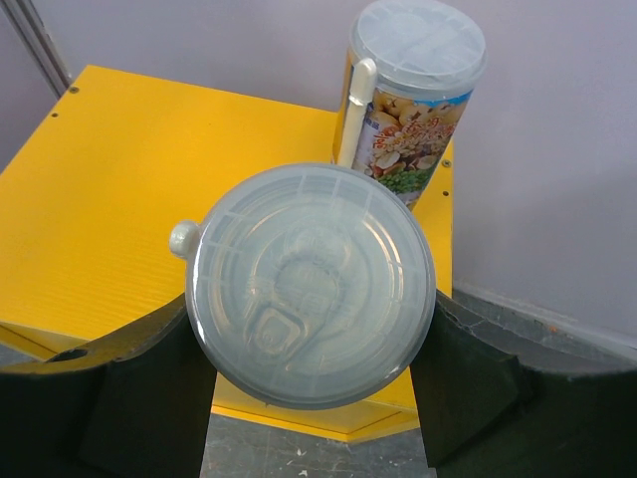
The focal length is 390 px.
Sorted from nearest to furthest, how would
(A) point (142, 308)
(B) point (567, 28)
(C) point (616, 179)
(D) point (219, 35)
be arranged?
(A) point (142, 308) < (B) point (567, 28) < (C) point (616, 179) < (D) point (219, 35)

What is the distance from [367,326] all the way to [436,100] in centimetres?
12.1

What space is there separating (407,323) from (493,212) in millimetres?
459

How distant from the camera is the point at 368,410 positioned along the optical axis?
0.321m

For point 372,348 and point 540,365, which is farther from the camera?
point 372,348

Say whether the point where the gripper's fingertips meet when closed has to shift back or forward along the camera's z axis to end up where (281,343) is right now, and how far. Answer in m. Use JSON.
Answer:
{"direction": "back", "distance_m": 0.051}

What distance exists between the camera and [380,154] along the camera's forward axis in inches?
8.12

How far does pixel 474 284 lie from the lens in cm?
65.5

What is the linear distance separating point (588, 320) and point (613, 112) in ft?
1.328

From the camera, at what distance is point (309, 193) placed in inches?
4.27

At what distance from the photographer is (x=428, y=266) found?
0.106 meters

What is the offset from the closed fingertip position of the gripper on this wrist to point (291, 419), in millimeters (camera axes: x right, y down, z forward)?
(-34, 217, 354)

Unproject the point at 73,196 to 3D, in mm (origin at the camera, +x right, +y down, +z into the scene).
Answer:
(-182, -32, 286)

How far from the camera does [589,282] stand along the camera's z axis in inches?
21.72

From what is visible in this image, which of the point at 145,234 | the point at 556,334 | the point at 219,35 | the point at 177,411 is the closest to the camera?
the point at 177,411

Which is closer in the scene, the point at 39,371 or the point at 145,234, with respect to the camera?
the point at 39,371

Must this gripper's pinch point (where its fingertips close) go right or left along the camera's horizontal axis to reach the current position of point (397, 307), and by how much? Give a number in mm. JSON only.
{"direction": "right", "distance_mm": 23}

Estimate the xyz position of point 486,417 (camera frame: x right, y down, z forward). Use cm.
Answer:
(3.2, 3.3, 7.3)

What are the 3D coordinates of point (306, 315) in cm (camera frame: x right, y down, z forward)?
(-0.3, 1.9, 10.0)

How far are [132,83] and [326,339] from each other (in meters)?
0.348

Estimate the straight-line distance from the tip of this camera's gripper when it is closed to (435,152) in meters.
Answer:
0.116

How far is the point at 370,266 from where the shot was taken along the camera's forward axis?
10.4cm

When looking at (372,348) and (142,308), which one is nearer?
(372,348)

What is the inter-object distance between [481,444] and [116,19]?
25.56 inches

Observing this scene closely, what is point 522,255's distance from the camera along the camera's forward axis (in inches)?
21.85

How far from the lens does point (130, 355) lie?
7.5cm

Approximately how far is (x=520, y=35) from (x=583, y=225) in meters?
0.258
